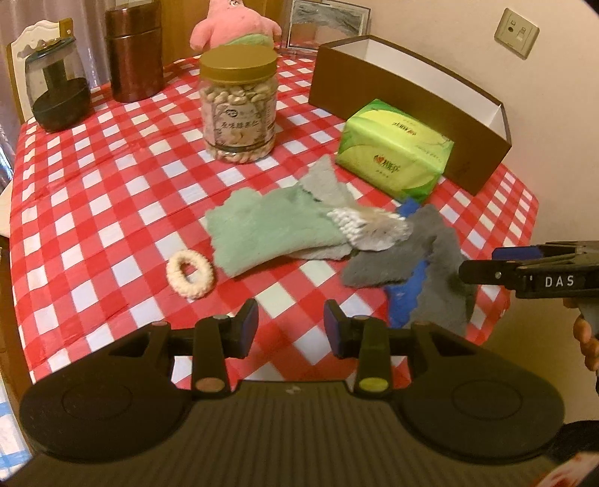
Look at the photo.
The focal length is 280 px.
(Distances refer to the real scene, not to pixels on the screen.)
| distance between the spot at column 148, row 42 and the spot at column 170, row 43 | 18 cm |
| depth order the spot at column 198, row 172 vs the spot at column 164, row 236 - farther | the spot at column 198, row 172 |
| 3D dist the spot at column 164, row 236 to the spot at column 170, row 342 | 22 cm |
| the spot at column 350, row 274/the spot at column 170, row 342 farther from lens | the spot at column 350, row 274 |
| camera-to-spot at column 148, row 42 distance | 36 cm |
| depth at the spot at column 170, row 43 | 50 cm |
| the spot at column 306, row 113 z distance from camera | 45 cm |
